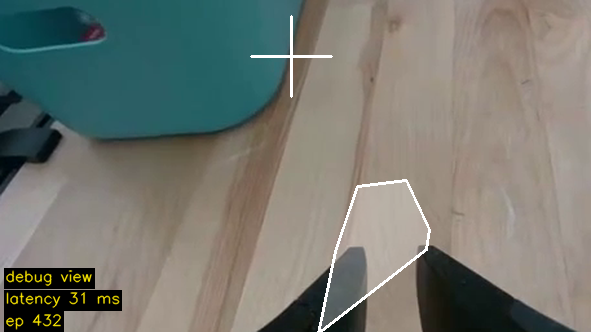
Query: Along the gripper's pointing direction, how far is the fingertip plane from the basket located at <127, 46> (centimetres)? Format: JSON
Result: {"value_cm": 10.2}
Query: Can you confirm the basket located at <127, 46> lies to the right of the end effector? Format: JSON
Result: {"value": false}
